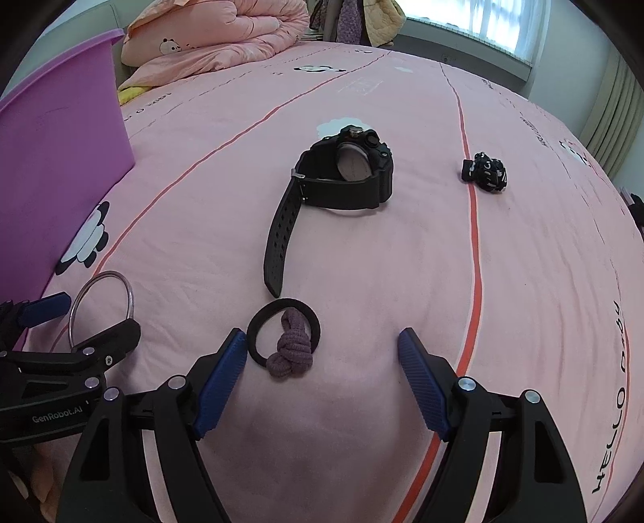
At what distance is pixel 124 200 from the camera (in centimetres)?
17.8

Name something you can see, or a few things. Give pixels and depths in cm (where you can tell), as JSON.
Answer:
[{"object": "mauve knot", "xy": [287, 340], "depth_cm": 10.4}, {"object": "small black trinket", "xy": [484, 171], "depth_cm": 18.1}, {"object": "black wristwatch", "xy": [346, 177]}]

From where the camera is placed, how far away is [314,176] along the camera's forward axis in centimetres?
17.3

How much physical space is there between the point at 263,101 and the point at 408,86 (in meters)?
0.32

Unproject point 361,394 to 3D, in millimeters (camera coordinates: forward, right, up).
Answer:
(102, 17, -54)

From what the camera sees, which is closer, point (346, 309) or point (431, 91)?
point (346, 309)

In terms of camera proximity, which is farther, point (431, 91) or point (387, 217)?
point (431, 91)

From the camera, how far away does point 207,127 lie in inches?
10.05

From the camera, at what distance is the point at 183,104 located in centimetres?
34.1

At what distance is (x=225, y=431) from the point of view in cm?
9.0

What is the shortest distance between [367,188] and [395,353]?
9.8cm

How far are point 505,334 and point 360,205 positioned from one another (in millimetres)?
124

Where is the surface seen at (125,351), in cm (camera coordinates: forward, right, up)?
(9.7, -10.8, -4.2)

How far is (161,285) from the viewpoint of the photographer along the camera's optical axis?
5.11 inches

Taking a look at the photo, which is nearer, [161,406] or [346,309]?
[161,406]

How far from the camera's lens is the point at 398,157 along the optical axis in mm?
210

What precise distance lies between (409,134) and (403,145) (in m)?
0.04

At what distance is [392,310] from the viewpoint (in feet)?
0.41
